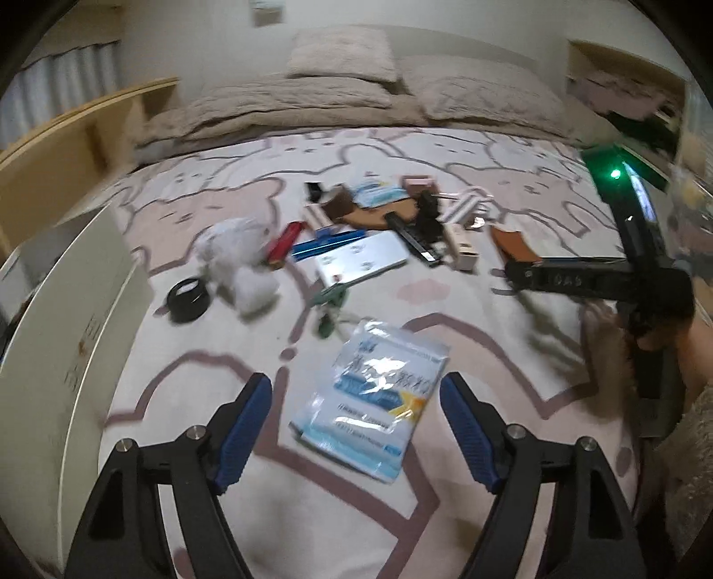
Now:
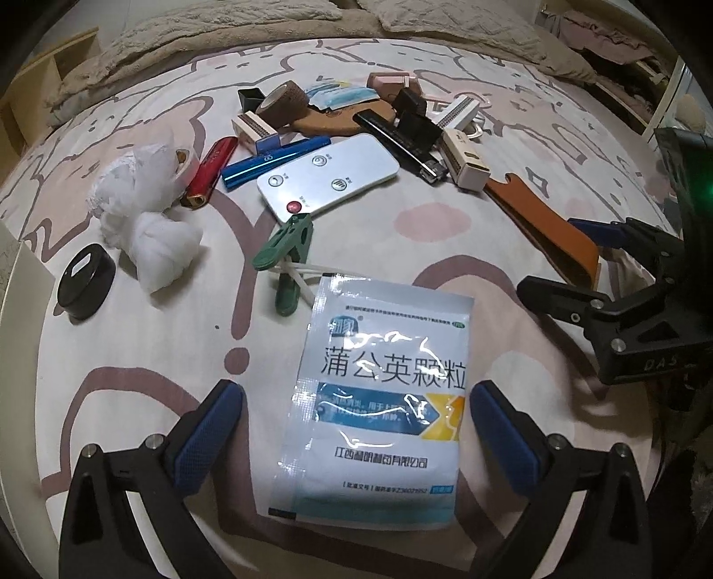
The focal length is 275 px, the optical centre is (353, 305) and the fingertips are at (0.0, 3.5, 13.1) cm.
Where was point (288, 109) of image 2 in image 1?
[340, 206]
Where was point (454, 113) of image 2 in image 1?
[458, 210]
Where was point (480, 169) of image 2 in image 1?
[469, 255]
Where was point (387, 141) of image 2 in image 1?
[402, 237]
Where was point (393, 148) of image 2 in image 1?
[405, 242]
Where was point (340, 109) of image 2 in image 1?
[377, 207]
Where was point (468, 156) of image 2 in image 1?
[461, 246]
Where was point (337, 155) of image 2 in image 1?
[368, 246]
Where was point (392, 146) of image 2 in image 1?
[404, 241]
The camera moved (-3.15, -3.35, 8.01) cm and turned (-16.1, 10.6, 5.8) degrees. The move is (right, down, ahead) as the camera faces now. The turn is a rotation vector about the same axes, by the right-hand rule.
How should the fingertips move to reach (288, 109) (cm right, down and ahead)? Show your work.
Match in image 1: (340, 206)
Lens distortion: too large to triangulate
Depth by eye ~ 17.7 cm
Right of the camera ~ -5.3 cm
Down from the camera ~ -15.9 cm
Offset = (right, down, depth) - fingertips = (-5.3, -15.9, 17.7) - (0.0, 3.5, 13.1) = (-5.3, -19.4, 4.6) cm
Would the fingertips close on that exact spot? no
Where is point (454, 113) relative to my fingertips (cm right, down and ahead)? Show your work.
Match in image 1: (458, 210)
Lens distortion: too large to triangulate
Depth by eye ~ 17.5 cm
Right of the camera ~ 8.4 cm
Down from the camera ~ -16.0 cm
Offset = (right, down, depth) - fingertips = (8.4, -16.0, 17.5) - (0.0, 3.5, 13.1) = (8.4, -19.5, 4.4) cm
Would the fingertips close on that exact spot? no
